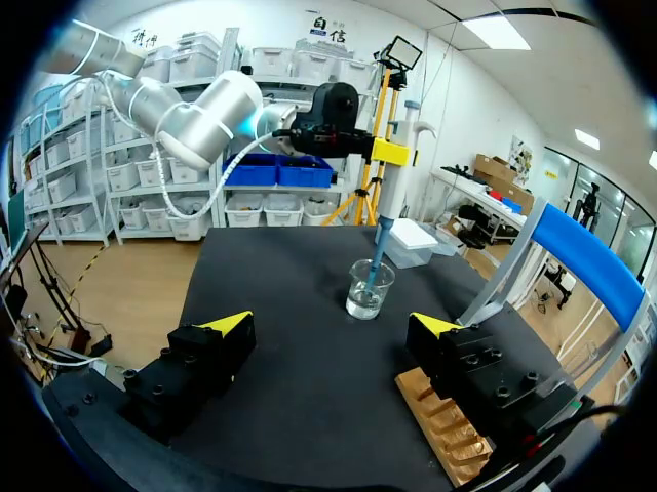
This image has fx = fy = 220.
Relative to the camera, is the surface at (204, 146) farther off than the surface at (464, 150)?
no
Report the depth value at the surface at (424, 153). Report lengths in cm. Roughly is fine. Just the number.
242
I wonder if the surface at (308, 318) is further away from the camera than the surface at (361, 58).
no
